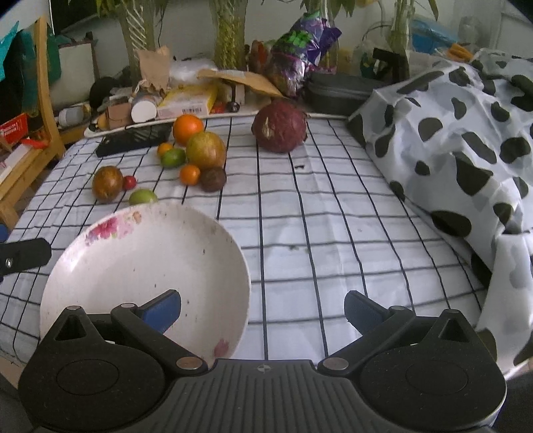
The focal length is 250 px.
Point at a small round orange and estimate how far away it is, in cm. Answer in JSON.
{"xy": [189, 173], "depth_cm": 30.0}
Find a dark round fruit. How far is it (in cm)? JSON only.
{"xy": [213, 179], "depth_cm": 29.3}
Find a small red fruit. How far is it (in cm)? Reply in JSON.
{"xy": [130, 182], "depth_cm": 30.4}
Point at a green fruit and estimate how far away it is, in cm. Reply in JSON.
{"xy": [139, 196], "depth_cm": 26.5}
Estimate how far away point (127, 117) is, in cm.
42.0
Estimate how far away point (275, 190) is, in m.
0.302
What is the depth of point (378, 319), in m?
0.093
